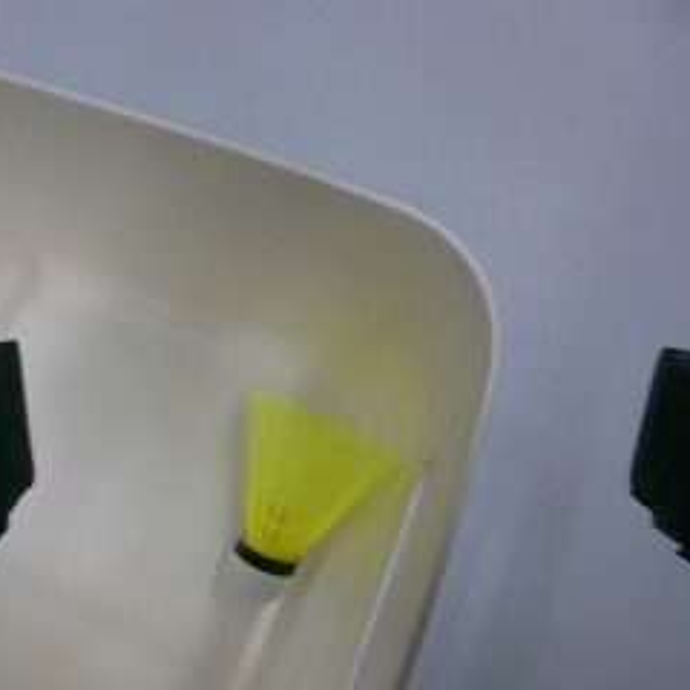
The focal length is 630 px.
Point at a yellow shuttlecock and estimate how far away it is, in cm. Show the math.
Pixel: (317, 467)
Edges: (256, 567), (329, 420)
Size in the image = √((329 − 256)² + (567 − 420)²) = 164 px
Real size ≈ 7.0 cm
Depth = focal length × real size / size in the image = 630 × 7.0 / 164 = 26.9 cm
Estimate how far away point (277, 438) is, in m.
0.28
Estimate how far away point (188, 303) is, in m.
0.31
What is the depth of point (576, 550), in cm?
26.5
